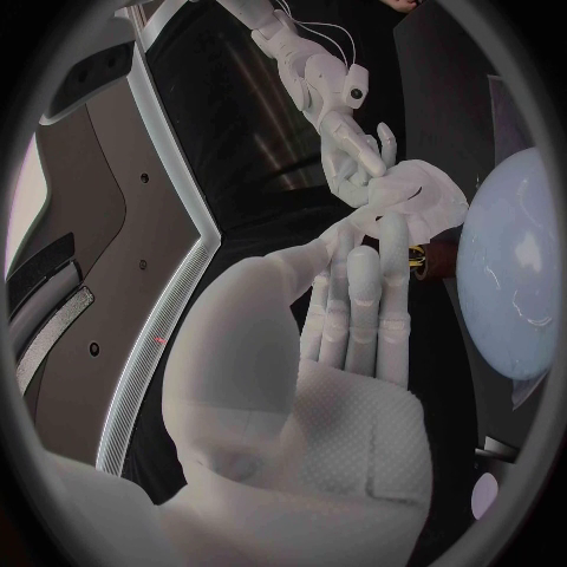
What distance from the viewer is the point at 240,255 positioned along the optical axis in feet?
4.47

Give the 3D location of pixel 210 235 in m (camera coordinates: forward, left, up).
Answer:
(1.511, 0.770, 0.397)

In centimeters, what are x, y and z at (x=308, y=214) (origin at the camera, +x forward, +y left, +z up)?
(127.0, -19.1, 46.2)

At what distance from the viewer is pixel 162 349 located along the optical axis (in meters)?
1.04

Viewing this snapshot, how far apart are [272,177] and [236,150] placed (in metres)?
0.34

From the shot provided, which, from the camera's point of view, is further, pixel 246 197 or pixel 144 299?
pixel 246 197

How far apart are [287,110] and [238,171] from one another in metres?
0.57

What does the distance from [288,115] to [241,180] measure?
0.59m

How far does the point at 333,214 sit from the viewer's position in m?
1.14

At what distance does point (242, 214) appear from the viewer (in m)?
1.46

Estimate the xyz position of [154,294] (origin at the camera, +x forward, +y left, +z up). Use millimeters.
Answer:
(1009, 1037, -68)

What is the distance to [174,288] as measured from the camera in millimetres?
1161

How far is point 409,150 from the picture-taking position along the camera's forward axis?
380mm

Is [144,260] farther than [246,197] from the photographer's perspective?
No

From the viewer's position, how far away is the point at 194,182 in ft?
4.12

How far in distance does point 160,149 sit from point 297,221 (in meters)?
1.28

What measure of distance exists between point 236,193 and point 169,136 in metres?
0.77

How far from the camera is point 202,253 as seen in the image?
141.8cm

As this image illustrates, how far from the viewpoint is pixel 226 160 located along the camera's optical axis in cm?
111.6

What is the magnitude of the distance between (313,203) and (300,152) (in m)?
0.35
